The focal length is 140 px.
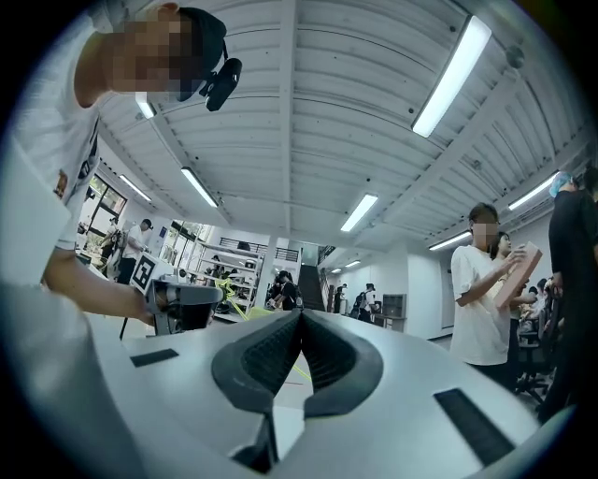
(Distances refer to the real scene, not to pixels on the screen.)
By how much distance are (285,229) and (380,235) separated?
2.744m

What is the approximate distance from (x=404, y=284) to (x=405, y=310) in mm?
660

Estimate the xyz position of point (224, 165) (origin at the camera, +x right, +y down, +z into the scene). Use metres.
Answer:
(-1.360, -1.295, 2.158)

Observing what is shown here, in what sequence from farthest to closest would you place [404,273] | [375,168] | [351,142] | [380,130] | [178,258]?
[178,258]
[404,273]
[375,168]
[351,142]
[380,130]

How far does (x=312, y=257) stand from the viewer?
5.541 m

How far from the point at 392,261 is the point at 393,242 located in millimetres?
575

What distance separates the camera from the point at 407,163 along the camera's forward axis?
1571 millimetres

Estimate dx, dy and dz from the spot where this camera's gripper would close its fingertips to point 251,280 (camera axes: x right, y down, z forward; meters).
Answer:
(-1.221, 0.980, 3.194)

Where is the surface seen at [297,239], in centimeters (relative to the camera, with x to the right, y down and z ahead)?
(-11.8, 2.1, 412.0)

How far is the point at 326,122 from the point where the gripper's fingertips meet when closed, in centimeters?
191.0

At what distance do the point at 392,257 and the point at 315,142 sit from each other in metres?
3.863

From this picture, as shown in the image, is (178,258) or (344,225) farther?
(178,258)

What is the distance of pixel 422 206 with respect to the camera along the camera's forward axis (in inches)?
88.35

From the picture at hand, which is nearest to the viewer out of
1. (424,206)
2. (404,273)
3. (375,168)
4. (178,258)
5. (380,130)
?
(380,130)

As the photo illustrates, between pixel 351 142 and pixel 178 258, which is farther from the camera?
pixel 178 258

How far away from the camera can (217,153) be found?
6.329ft

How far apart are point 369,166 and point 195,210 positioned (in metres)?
4.781

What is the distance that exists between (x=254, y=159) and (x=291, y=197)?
1.076 m

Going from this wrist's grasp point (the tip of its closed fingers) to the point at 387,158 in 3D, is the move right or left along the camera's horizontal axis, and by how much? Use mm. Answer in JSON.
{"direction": "right", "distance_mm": 1179}

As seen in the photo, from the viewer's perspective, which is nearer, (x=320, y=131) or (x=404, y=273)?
(x=320, y=131)

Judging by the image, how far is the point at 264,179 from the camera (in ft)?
7.859

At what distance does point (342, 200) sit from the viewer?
2.643 m

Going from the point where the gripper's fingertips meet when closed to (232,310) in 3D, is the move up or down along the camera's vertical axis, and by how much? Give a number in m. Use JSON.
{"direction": "down", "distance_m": 1.850}

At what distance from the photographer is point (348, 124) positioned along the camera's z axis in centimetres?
133.8

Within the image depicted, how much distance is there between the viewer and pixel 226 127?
1.505m

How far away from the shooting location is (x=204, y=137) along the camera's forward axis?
1618 mm

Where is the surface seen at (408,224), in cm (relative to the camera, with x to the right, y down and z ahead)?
(258.1, -32.1, 292.4)
